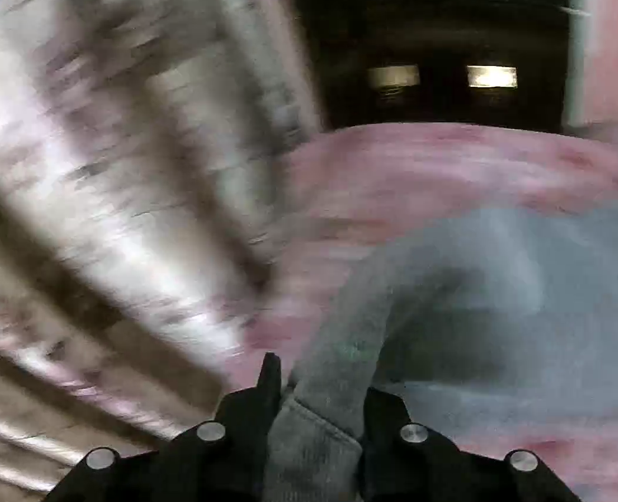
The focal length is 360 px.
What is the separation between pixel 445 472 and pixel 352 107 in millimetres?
499

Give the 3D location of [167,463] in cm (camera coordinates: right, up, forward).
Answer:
(-3.0, -4.3, 6.2)

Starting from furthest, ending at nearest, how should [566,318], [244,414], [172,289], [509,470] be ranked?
[172,289] → [566,318] → [244,414] → [509,470]

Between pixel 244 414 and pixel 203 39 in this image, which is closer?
pixel 244 414

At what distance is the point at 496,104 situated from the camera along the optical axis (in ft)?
1.421

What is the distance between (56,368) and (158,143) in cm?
22.5

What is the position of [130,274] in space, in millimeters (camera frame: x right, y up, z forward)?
(-172, -20, 322)

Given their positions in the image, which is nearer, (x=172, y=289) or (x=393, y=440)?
(x=393, y=440)

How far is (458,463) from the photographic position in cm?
6.1

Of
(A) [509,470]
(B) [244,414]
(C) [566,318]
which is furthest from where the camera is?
(C) [566,318]

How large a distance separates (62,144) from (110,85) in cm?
6.2

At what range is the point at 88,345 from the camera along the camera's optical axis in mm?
288

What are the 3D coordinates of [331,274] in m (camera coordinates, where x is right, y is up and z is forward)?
(0.015, -0.015, 0.239)

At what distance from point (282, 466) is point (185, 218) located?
29.7 centimetres

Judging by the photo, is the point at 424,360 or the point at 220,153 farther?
the point at 220,153

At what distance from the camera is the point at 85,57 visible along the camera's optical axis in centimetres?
21.1

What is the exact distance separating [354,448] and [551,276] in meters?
0.182

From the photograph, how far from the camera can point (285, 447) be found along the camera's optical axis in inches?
2.98

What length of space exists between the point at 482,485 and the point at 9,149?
328 millimetres

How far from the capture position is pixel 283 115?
62.9cm

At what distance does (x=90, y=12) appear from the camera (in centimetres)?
22.0

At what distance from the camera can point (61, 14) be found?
181mm

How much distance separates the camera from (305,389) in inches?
3.51
